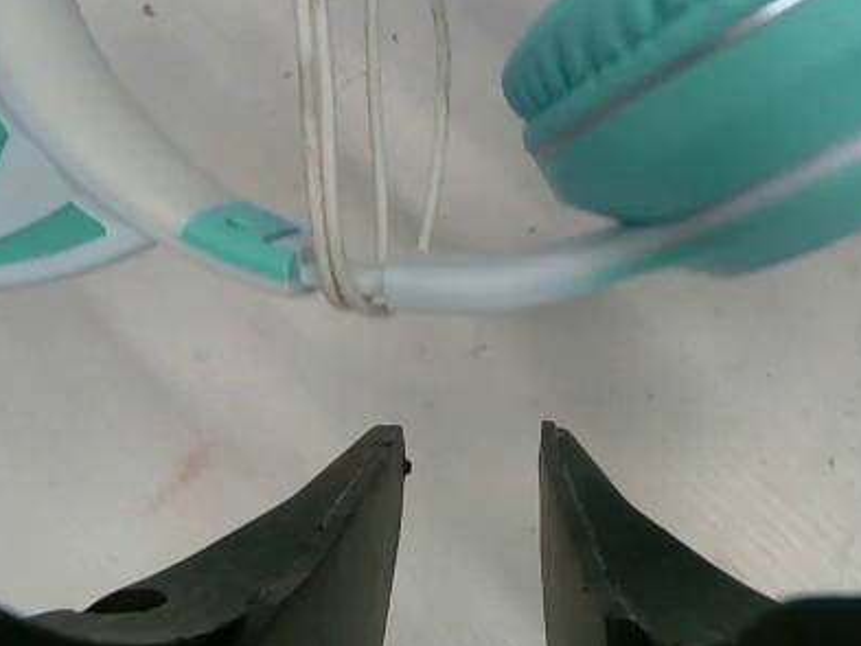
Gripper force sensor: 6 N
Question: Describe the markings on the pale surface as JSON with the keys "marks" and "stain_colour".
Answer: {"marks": "small dark specks and faint smudges", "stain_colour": "reddish brown"}

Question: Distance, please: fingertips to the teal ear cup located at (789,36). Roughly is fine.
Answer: Approx. 3 in.

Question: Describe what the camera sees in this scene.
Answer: A pair of teal and white headphones lies on a pale, slightly dirty surface, with a white cable looped around the headband. Two dark gripper fingers reach in from the bottom edge, open and pointing towards the headband.

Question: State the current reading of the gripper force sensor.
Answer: 6 N

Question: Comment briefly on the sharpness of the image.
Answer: Somewhat soft and blurry

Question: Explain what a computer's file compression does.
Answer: It encodes a file's data more efficiently so that it takes up less storage space.

